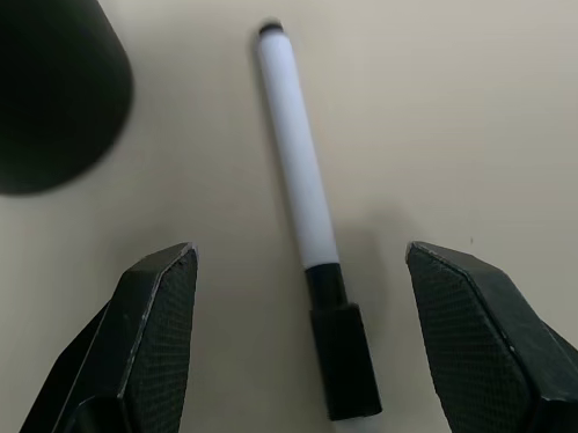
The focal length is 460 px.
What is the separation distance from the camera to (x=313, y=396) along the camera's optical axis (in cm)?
10.2

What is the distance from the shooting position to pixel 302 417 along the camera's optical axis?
0.099 metres

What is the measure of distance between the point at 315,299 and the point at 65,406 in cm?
6.1

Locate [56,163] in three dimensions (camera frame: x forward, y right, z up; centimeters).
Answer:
(11.6, -6.1, 1.4)

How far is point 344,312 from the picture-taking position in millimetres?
104

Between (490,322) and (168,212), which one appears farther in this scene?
(168,212)

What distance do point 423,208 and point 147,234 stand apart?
70 millimetres

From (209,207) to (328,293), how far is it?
0.038 meters

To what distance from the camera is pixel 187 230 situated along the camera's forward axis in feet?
0.384

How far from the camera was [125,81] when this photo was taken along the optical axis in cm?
12.4

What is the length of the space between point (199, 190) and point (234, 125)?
21 millimetres

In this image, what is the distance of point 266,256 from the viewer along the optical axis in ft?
0.373

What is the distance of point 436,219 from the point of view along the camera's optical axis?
4.52 inches

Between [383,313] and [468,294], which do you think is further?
[383,313]

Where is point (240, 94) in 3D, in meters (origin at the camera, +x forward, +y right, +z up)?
(0.128, -0.014, 0.034)

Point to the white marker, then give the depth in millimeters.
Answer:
[306,229], 114 millimeters

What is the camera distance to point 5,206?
124mm
